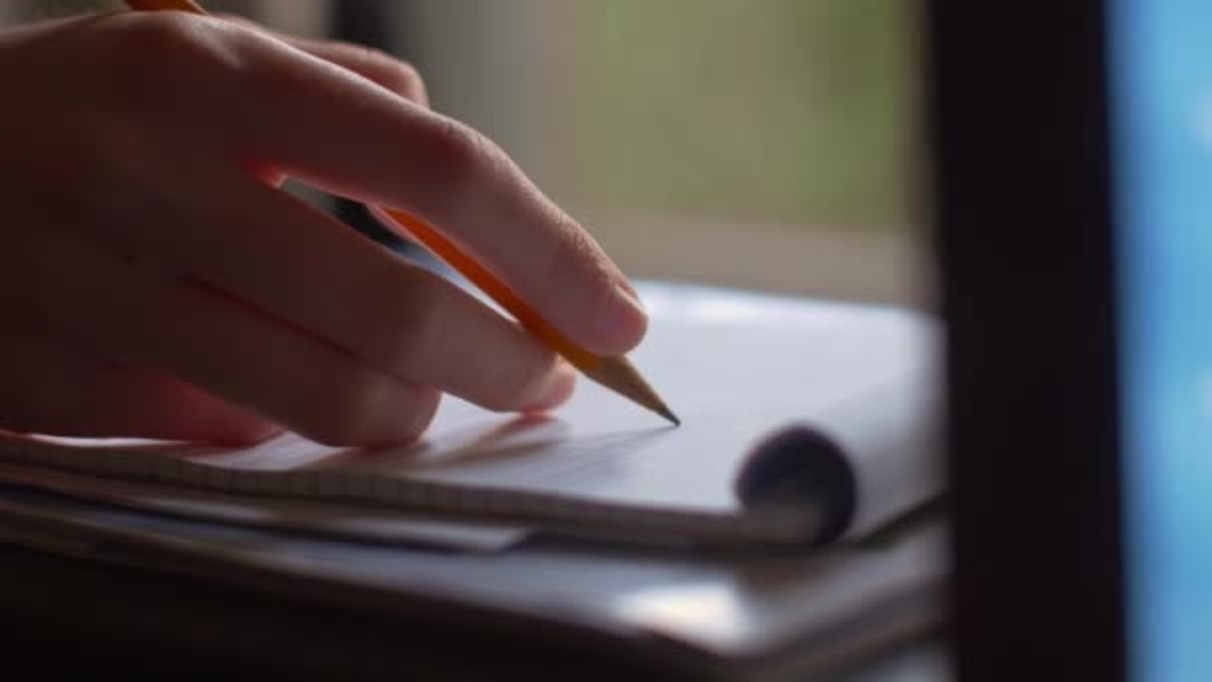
Distance of the white page near 708,395 from the lens?
A) 32.5 inches
B) 150.0 inches
C) 69.9 inches
D) 15.2 inches
D
